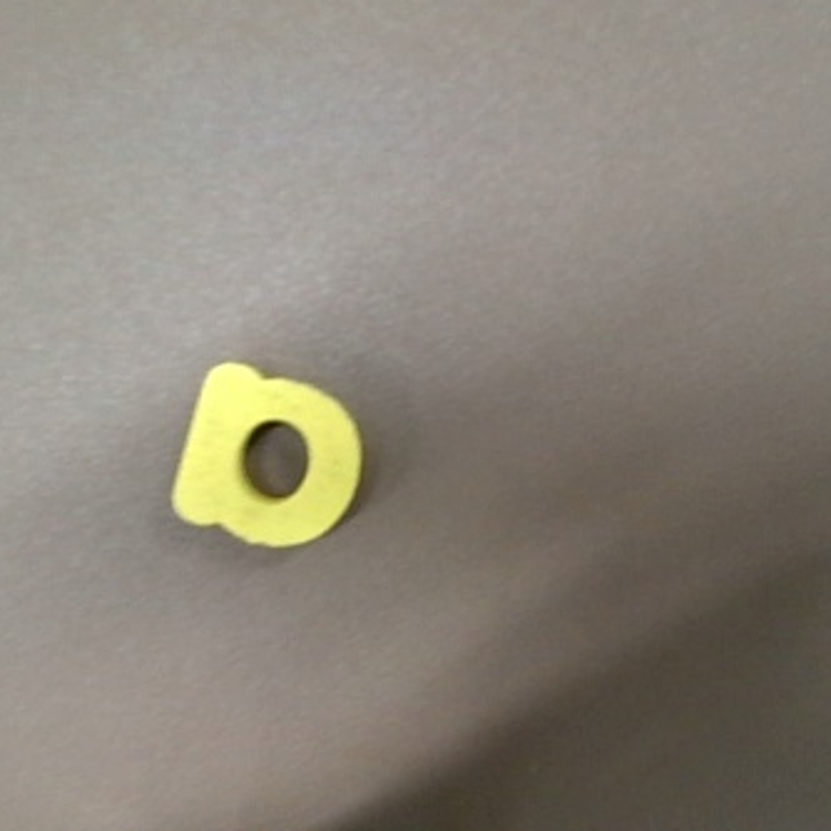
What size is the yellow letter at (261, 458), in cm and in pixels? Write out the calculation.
Real span ~ 2.5 cm
Opposite edges: (188, 435), (354, 488)
Span in pixels = sqrt((354 - 188)**2 + (488 - 435)**2) = 174 px
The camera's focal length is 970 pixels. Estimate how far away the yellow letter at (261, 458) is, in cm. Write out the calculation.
Distance from the camera = focal length * real span / span in pixels = 970 * 2.5 / 174 = 13.9 cm
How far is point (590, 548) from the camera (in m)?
0.15
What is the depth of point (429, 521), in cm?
14.8
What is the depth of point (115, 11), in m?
0.14
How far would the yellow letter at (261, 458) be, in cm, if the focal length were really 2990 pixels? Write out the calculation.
Distance from the camera = focal length * real span / span in pixels = 2990 * 2.5 / 174 = 43.0 cm
